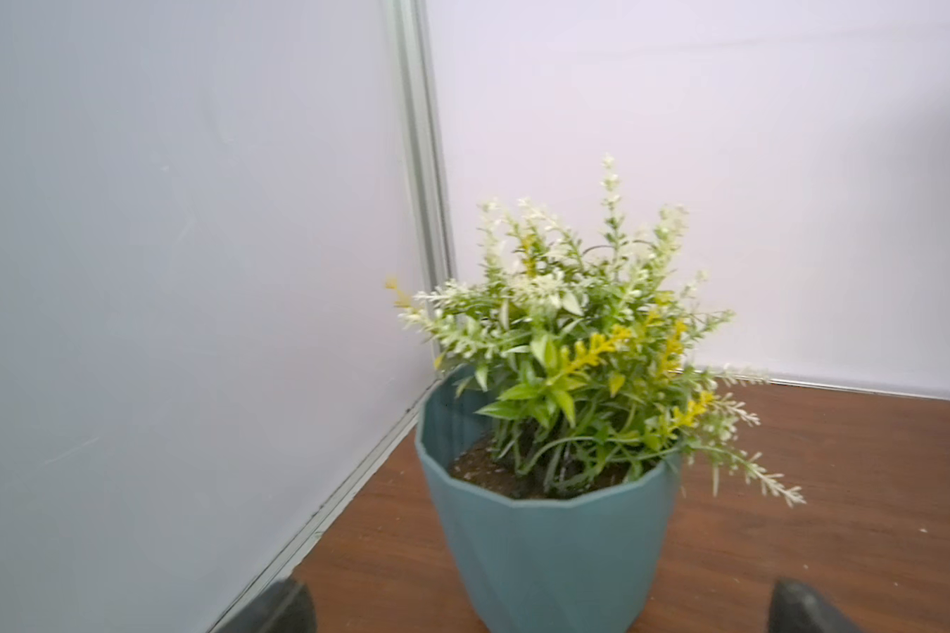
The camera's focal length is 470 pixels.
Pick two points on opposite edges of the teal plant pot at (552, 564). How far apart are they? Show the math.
Physical size ≈ 11.7 cm
Edge pixels: (427, 485), (653, 579)
Size in pixels = sqrt((653 - 427)^2 + (579 - 485)^2) = 245 px
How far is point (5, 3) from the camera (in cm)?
20.6
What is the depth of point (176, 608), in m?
0.287
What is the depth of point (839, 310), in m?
0.451
